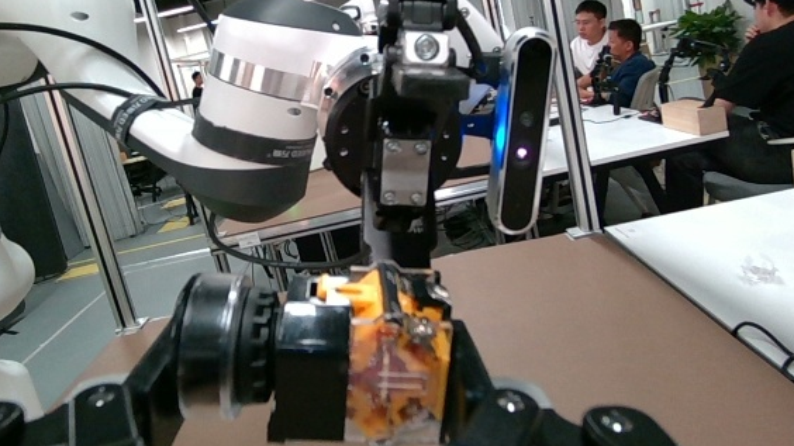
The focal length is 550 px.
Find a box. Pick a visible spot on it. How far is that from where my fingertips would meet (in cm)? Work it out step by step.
Where the fingertips would meet: pixel (322, 344), depth ≈ 16.4 cm
Box: pixel (684, 116), depth ≈ 208.8 cm
Ahead = object depth − fingertip depth = 208.8 − 16.4 = 192.4 cm
Right of the fingertips ≈ 127.2 cm
Down from the fingertips ≈ -17.4 cm
Distance = √(ahead² + right² + down²) = √(192.4² + 127.2² + (-17.4)²) = 231.3 cm
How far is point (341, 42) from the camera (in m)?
0.346
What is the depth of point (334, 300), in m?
0.134
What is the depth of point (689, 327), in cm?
84.6
